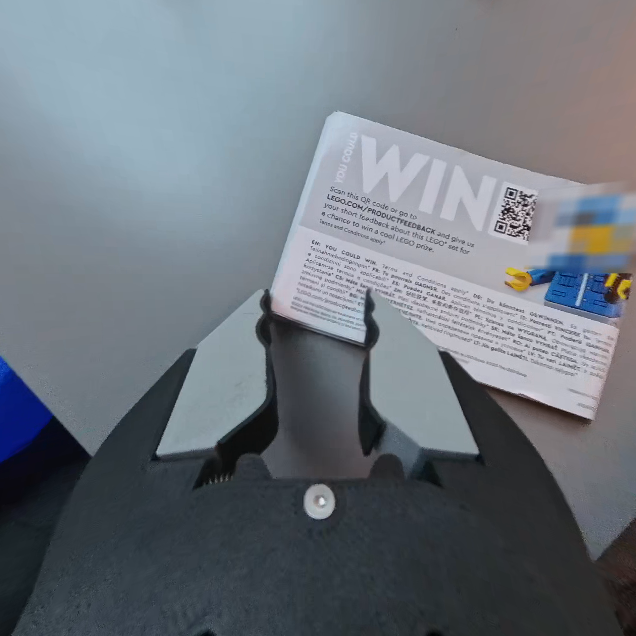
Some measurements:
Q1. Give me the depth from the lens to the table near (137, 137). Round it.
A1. 16 cm.

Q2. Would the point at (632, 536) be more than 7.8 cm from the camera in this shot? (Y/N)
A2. Y.

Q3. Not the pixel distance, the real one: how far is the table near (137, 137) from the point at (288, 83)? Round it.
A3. 10 cm.

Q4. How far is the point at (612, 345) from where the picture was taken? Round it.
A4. 16 cm.

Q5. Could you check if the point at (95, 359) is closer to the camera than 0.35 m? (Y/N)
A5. Y.

